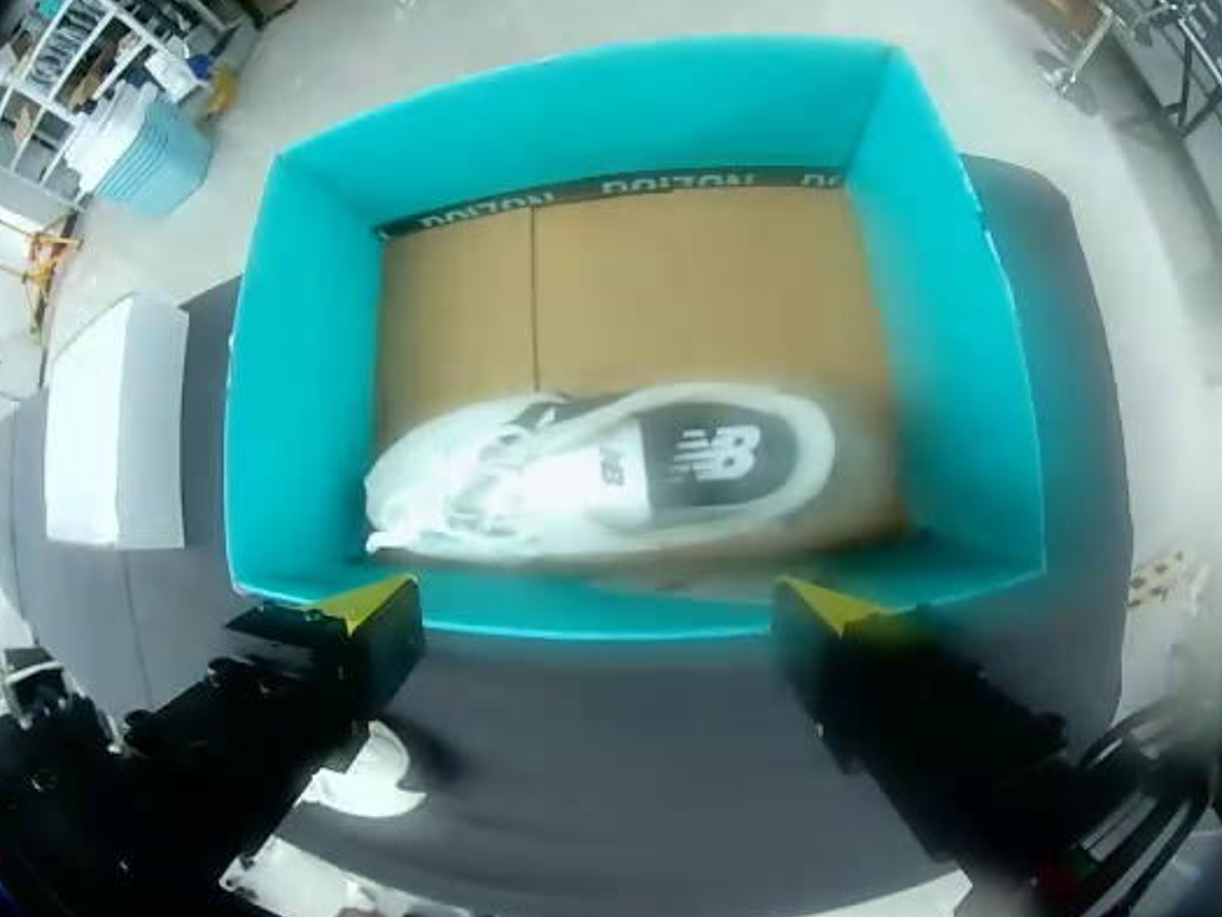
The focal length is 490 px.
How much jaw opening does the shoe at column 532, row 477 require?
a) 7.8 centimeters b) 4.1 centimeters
a
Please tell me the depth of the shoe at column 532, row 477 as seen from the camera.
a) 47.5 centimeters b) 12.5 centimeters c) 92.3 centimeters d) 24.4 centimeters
d
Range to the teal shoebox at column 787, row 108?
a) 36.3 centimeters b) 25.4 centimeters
b
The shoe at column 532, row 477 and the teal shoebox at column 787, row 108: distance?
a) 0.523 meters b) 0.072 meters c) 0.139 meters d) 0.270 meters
d
